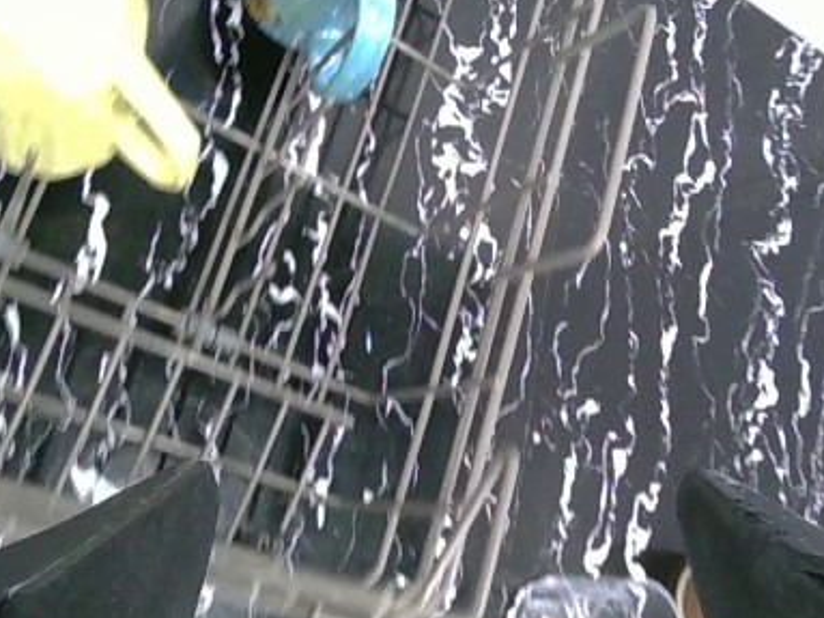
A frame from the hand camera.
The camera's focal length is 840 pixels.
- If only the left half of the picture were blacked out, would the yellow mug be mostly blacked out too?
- yes
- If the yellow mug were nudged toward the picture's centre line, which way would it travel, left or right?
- right
